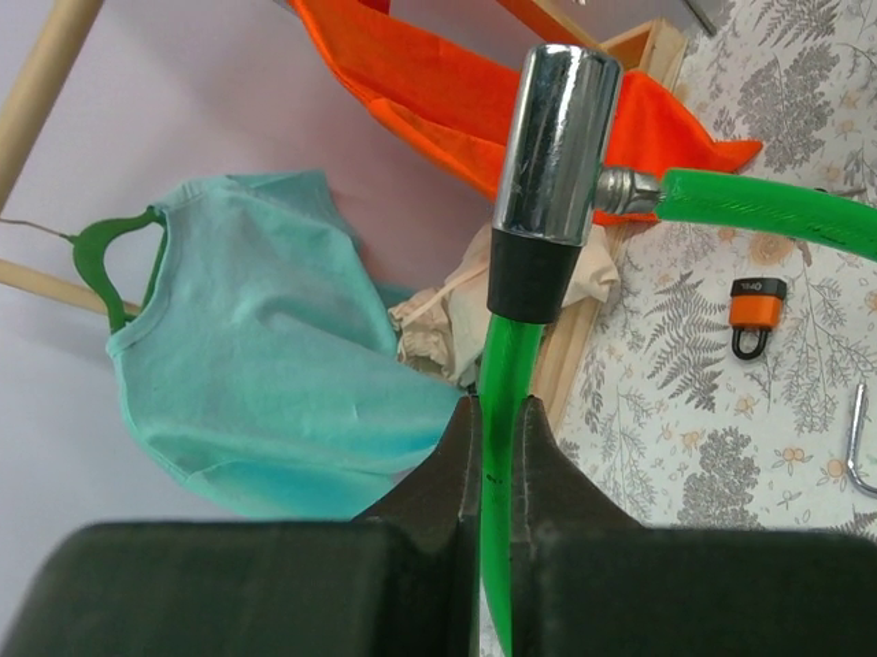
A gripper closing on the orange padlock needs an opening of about 4 centimetres.
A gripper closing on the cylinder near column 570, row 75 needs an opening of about 2 centimetres.
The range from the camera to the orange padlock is 51 centimetres.
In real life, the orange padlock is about 7 centimetres long.
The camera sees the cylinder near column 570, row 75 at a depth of 12 centimetres.
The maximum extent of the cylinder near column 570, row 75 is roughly 4 centimetres.
